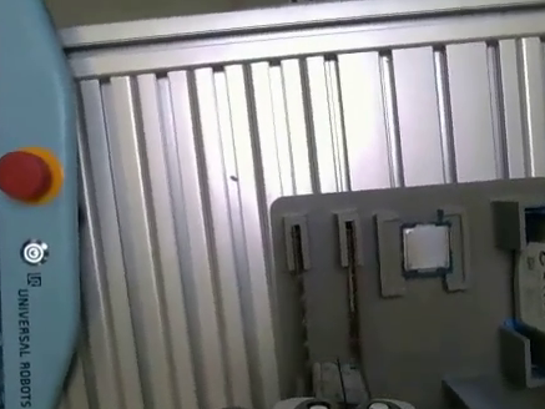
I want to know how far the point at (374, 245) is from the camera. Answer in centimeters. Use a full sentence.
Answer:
In camera coordinates, the point at (374, 245) has a depth of 34.4cm.
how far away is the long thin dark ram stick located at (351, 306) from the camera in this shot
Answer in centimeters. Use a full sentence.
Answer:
From the lens, the long thin dark ram stick located at (351, 306) is about 34.5cm away.
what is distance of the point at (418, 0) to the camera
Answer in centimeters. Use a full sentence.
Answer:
From where the picture was taken, the point at (418, 0) is about 35.1cm away.
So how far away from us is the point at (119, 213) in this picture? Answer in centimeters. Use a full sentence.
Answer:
Relative to the camera, the point at (119, 213) sits at a depth of 35.9cm.
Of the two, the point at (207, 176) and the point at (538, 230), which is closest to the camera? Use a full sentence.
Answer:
Between the point at (538, 230) and the point at (207, 176), the nearer to the camera turns out to be the point at (538, 230).
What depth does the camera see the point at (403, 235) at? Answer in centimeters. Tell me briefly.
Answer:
The depth of the point at (403, 235) is 33.6cm.
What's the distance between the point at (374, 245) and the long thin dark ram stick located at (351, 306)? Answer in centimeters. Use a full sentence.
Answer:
In the real scene, the point at (374, 245) and the long thin dark ram stick located at (351, 306) are separated by 4.7cm, point to point.
